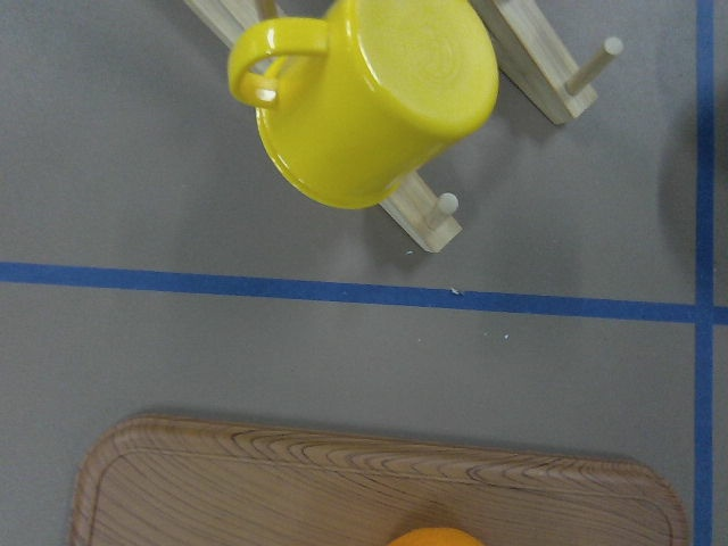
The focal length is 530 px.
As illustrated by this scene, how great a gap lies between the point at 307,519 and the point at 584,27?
29.8 centimetres

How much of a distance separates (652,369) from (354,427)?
0.160 metres

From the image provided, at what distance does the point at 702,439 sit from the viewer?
0.277 metres

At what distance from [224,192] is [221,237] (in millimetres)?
23

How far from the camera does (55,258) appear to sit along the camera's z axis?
0.269m

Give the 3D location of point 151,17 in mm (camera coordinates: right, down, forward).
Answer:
(-114, -138, 282)

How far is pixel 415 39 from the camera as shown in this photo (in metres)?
0.174

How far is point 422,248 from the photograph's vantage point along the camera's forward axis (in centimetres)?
27.8

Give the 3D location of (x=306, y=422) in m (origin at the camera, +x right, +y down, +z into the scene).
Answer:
(-0.029, 0.075, 0.269)

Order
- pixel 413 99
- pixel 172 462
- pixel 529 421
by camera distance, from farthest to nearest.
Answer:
pixel 529 421
pixel 172 462
pixel 413 99

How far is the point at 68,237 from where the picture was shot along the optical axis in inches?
10.64

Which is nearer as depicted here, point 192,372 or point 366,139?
point 366,139

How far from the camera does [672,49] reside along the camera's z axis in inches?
11.59

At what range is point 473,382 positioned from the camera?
274 mm

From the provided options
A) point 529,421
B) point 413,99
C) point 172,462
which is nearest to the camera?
point 413,99

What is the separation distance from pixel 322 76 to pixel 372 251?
0.382 feet

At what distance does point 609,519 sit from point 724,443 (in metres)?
0.079

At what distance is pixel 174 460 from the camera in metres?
0.252

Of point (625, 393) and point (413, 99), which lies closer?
point (413, 99)

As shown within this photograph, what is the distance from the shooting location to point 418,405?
27.2 cm

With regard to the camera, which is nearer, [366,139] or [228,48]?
[366,139]

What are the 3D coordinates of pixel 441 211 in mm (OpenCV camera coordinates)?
(33, -27, 223)

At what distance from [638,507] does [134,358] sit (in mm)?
262
